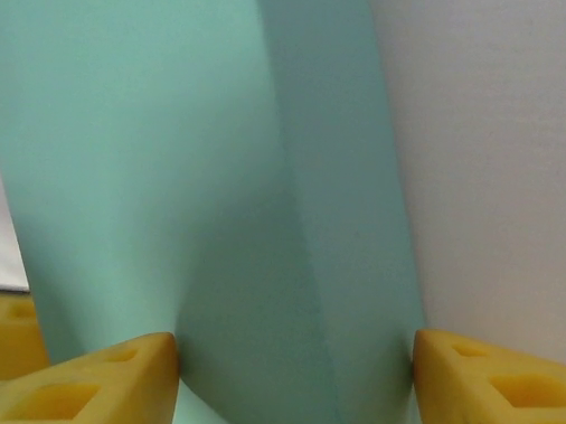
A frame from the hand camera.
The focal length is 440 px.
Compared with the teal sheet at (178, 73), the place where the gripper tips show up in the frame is lower.
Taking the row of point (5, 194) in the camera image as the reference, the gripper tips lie below it.
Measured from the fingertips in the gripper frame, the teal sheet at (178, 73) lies 0.8 in left, 2.3 in up and 0.3 in forward.
